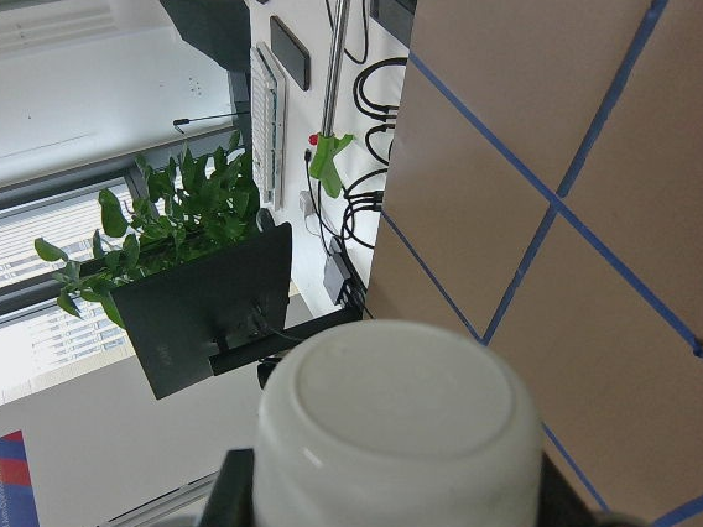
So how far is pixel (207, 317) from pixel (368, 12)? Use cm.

Straight line: 59.8 centimetres.

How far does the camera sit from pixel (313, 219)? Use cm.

Depth: 127.8 centimetres.

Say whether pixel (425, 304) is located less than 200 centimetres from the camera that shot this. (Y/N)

Y

